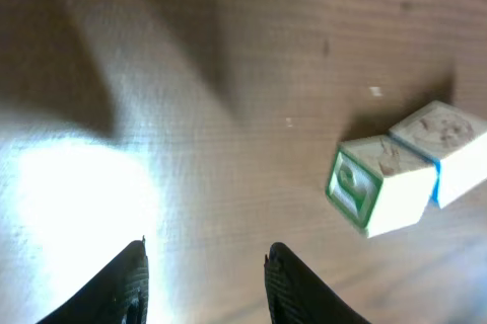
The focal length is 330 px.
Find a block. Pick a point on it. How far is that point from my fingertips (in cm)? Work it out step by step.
Where the fingertips would meet: pixel (204, 258), depth: about 9.5 cm
Block: pixel (381, 180), depth: about 13.0 cm
Ahead = object depth - fingertip depth = 13.0 - 9.5 = 3.5 cm
Right of the fingertips: about 7.0 cm
Down from the fingertips: about -1.8 cm
Total distance = sqrt(ahead^2 + right^2 + down^2) = sqrt(3.5^2 + 7.0^2 + (-1.8)^2) = 8.0 cm
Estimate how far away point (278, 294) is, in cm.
8.0
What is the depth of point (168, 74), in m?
0.108
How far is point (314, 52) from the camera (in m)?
0.124
